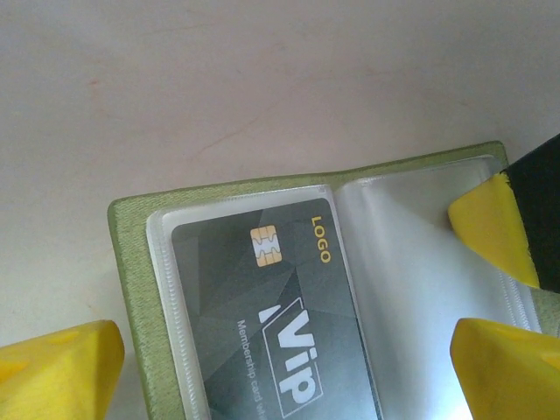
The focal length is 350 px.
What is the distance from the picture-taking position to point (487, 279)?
131 millimetres

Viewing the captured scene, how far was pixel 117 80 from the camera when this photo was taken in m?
0.123

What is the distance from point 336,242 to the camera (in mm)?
116

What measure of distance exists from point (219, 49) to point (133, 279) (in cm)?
9.1

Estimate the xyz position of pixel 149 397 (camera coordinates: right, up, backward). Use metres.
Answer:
(-0.033, -0.048, -0.086)

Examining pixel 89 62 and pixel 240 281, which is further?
pixel 89 62

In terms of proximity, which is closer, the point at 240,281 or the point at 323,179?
the point at 240,281

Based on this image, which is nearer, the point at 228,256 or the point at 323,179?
the point at 228,256

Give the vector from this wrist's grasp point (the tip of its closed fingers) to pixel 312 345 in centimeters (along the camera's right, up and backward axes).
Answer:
(0.8, -0.7, -1.1)

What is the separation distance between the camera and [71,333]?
83 millimetres

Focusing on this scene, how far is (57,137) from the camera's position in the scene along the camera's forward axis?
0.118m

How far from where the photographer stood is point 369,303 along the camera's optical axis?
0.392 ft

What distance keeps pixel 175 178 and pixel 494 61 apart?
0.483 ft

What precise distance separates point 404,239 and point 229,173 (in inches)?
2.68

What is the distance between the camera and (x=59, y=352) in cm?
7.3

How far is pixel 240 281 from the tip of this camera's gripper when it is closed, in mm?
20

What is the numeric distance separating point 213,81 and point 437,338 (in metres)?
0.124

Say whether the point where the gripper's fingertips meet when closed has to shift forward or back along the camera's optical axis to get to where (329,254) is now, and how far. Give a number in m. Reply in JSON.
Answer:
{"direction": "forward", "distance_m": 0.020}

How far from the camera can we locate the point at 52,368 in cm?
6.9

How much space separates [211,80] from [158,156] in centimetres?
3.5

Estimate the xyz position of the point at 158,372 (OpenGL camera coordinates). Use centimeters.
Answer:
(-3.1, -4.2, -8.8)

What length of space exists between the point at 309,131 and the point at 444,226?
63 millimetres

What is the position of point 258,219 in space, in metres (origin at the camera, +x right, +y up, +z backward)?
(-0.007, -0.003, -0.104)

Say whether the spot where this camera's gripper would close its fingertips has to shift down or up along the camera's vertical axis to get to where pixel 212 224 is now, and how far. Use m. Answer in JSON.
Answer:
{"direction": "up", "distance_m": 0.031}

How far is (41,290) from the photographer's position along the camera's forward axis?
0.369 ft
